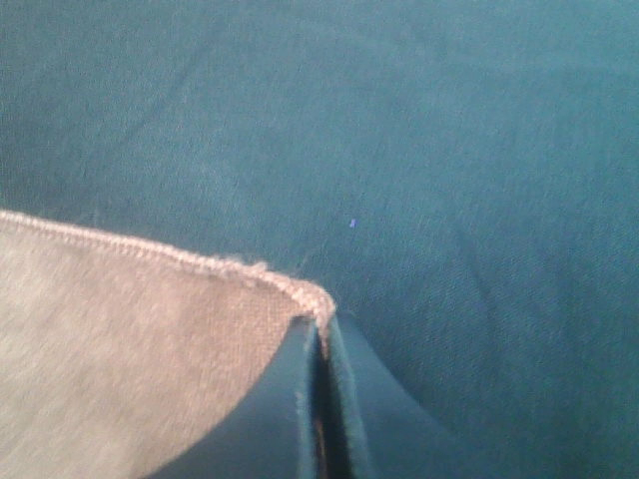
Point x=362, y=414: less than 5 inches from camera? True or false?
Answer:
true
For this photo, is point x=399, y=410 or point x=5, y=22 closer to the camera?
Answer:
Point x=399, y=410 is in front.
How far back from point x=386, y=463 is point x=257, y=393 along the optical axis?
Answer:
Point x=257, y=393 is farther by 0.9 inches.
Could you work out the distance between point x=399, y=410 and point x=362, y=414?
Answer:
Straight line: 0.2 inches.
please estimate depth for point x=289, y=450
Answer:
The camera is 2.6 inches from point x=289, y=450.
Point x=289, y=450 to point x=387, y=407, how far?
Answer:
0.7 inches or so.
